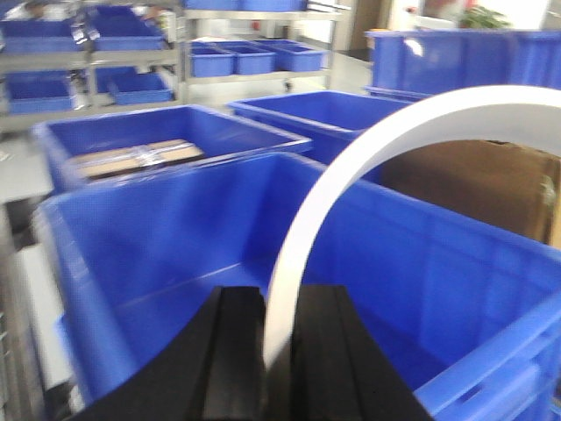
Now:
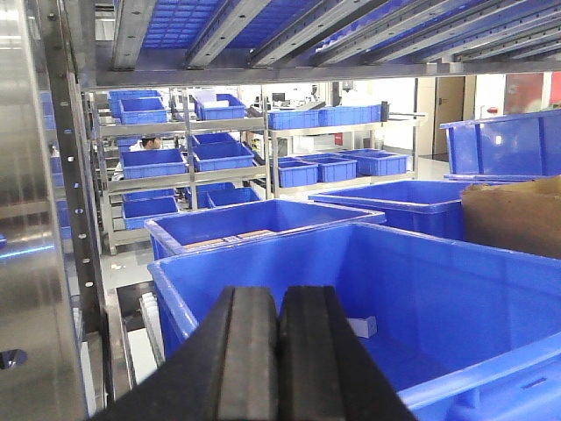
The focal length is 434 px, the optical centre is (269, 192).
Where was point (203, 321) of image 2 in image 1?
on the gripper
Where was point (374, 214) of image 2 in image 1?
[299, 141]
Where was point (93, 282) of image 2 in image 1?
out of view
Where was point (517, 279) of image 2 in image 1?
[442, 239]
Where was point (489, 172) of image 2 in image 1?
[408, 88]
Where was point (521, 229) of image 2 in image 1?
[438, 165]
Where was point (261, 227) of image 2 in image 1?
[174, 136]
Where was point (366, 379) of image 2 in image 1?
on the gripper
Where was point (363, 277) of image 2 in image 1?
[284, 209]
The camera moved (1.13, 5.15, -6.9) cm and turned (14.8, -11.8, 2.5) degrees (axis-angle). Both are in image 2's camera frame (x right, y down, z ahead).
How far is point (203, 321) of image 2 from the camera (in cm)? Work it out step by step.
In image 1: it moves with the camera, so can't triangulate
Estimated depth: about 9.9 cm
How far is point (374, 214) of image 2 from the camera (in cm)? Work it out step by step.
In image 1: (299, 141)
Lens distortion: small
With the camera's turn undone = (299, 141) rotated by (-14.8, 11.8, -2.5) degrees = (392, 251)
Shift in y = 251 - 214 = 37 px
Pixels from centre = 251 - 192 = 59 px
Depth = (focal length * move down - pixels from centre * move ahead) / shift = (434 * 5.15 - 59 * (-6.9)) / 37 = (2235.1 - (-407.1)) / 37 = 2642.2 / 37 = 71.4 cm
